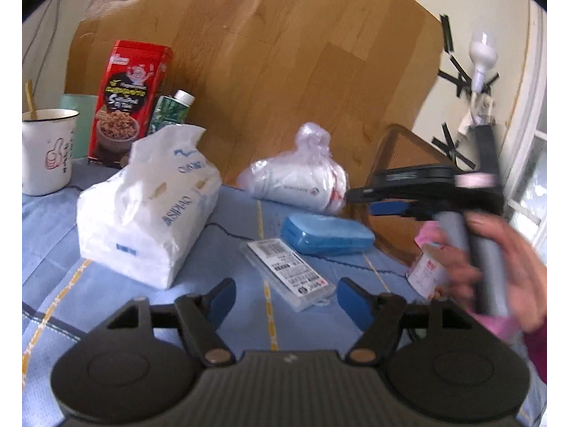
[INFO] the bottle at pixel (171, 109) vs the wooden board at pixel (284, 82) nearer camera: The bottle.
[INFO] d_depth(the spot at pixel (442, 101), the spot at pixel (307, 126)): 8.2 cm.
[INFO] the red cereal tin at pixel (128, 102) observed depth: 23.7 cm.
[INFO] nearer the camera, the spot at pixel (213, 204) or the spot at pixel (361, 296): The spot at pixel (361, 296).
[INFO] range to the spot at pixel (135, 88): 23.2 cm.
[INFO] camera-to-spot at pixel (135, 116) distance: 25.4 cm.
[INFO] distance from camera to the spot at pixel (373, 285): 26.7 cm.
